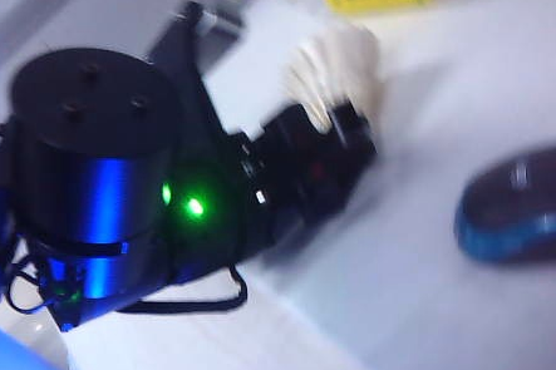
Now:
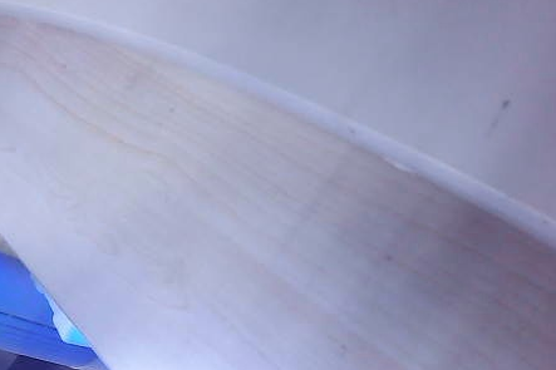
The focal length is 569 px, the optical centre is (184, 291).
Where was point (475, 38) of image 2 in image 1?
out of view
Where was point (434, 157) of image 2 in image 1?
out of view
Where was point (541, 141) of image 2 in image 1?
out of view
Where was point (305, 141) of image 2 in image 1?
out of view
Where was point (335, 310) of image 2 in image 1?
out of view
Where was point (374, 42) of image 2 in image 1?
[437, 352]
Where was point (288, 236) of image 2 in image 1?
out of view
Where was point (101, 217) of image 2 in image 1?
out of view
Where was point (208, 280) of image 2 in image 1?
out of view
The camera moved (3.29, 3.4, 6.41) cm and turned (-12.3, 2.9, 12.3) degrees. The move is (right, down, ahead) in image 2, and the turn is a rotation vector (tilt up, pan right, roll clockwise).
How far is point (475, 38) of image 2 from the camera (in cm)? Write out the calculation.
Match in image 1: out of view, so can't triangulate
Depth ≈ 17.4 cm
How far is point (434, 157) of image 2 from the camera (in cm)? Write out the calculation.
Match in image 1: out of view, so can't triangulate
Depth ≈ 17.2 cm
